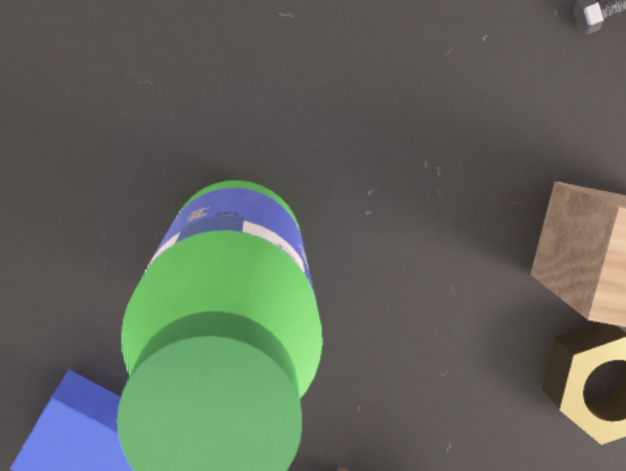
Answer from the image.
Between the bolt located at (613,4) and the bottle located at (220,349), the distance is 7.0 inches.
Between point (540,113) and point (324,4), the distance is 3.0 inches.
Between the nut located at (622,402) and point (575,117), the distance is 3.7 inches.
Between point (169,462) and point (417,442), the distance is 6.3 inches.
